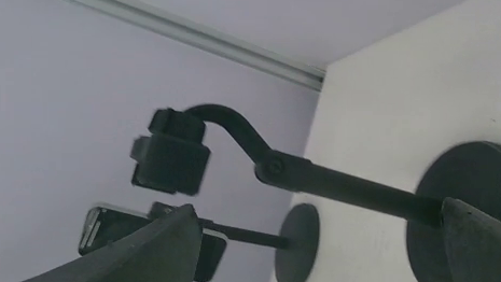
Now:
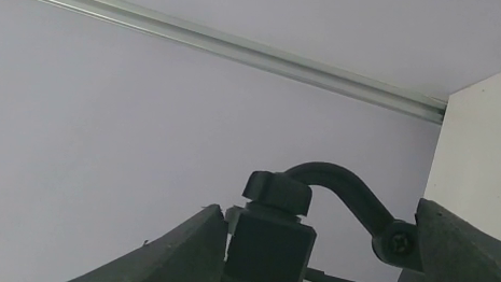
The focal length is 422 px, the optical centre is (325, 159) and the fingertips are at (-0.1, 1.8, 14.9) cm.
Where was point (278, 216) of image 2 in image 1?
[179, 138]
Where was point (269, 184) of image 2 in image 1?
[171, 119]
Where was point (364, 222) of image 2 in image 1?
[248, 151]
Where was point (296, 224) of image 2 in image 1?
[195, 144]
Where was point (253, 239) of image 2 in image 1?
[162, 153]
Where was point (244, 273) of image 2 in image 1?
[156, 177]
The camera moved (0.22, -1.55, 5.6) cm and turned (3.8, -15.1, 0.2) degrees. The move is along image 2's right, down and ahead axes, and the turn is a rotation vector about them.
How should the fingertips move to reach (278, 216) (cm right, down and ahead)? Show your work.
Same point in image 1: (179, 138)
Lens distortion: small
Without the rotation = (179, 138) rotated by (-3.8, 15.1, -0.2) degrees = (296, 167)
Disparity in y = 167 - 216 = -49 px
Pixels from centre = 167 - 159 = 8 px
Depth = (focal length × move down - pixels from centre × move ahead) / disparity = (422 × (-1.55) - 8 × 5.6) / (-49) = (-654.1 - 44.8) / (-49) = -698.9 / (-49) = 14.3 cm
Right of the camera = (x - centre x) × depth / focal length = (278 - 325) × 14.3 / 422 = -1.6 cm
Down from the camera = (y - centre y) × depth / focal length = (216 - 159) × 14.3 / 422 = 1.9 cm
From the fingertips = (right, down, depth) - fingertips = (-1.6, 1.9, 14.3) - (-0.1, 1.8, 14.9) = (-1.5, 0.1, -0.6) cm
Between the fingers? yes
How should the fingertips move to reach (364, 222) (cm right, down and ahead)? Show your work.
Same point in image 1: (248, 151)
Lens distortion: small
Without the rotation = (248, 151) rotated by (-3.8, 15.1, -0.2) degrees = (360, 179)
Disparity in y = 179 - 222 = -43 px
Pixels from centre = 179 - 159 = 20 px
Depth = (focal length × move down - pixels from centre × move ahead) / disparity = (422 × (-1.55) - 20 × 5.6) / (-43) = (-654.1 - 112) / (-43) = -766.1 / (-43) = 17.8 cm
Right of the camera = (x - centre x) × depth / focal length = (364 - 325) × 17.8 / 422 = 1.6 cm
Down from the camera = (y - centre y) × depth / focal length = (222 - 159) × 17.8 / 422 = 2.7 cm
From the fingertips = (right, down, depth) - fingertips = (1.6, 2.7, 17.8) - (-0.1, 1.8, 14.9) = (1.7, 0.9, 2.9) cm
Between the fingers? no
